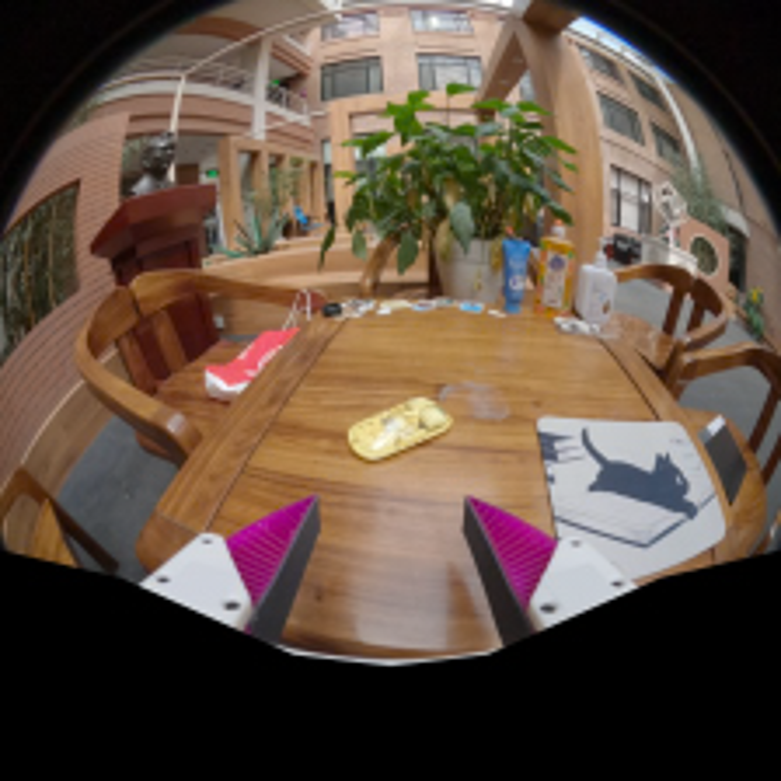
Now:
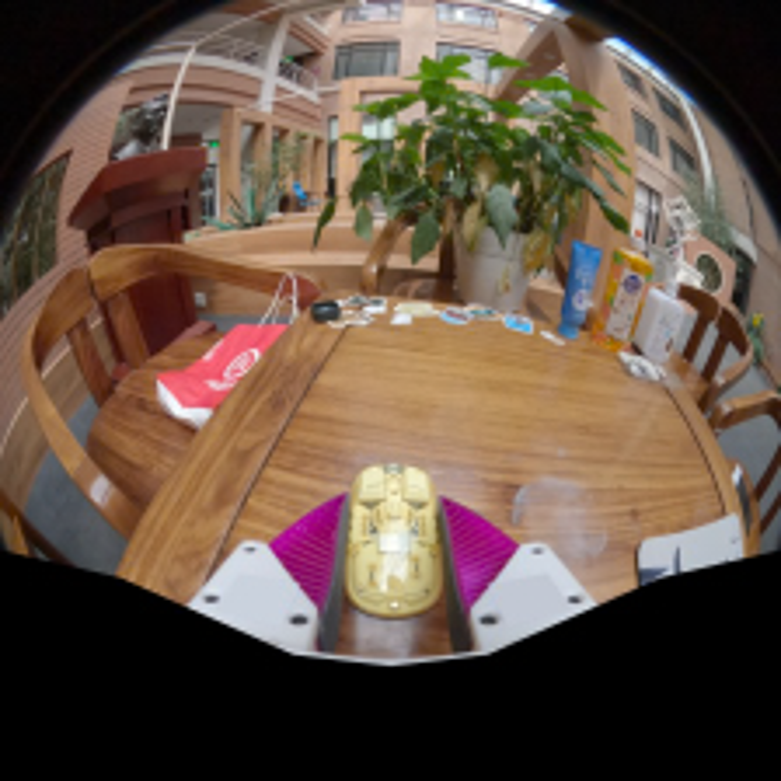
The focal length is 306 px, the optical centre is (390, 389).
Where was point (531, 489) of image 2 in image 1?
[453, 387]
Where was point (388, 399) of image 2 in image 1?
[371, 351]
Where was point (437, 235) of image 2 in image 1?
[416, 249]
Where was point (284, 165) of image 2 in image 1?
[283, 191]
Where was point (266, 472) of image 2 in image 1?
[299, 387]
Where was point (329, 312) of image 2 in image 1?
[333, 310]
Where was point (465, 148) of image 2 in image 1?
[434, 174]
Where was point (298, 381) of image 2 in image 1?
[315, 348]
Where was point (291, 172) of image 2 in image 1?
[290, 198]
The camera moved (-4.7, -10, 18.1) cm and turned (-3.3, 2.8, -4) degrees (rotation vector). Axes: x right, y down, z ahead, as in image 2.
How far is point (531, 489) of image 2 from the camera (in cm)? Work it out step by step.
In image 1: (453, 387)
Lens distortion: too large to triangulate
Depth: about 21.4 cm
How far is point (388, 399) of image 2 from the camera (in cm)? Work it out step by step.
In image 1: (371, 351)
Lens distortion: small
Corrected for the turn = (371, 351) rotated by (3.3, -2.8, 4) degrees = (359, 331)
Shift in y = 331 - 399 = -68 px
Pixels from centre = 331 - 389 = -58 px
Depth = (focal length * move down - pixels from centre * move ahead) / shift = (306 * (-10) - (-58) * 18.1) / (-68) = (-3060 - (-1049.8)) / (-68) = -2010.2 / (-68) = 29.6 cm
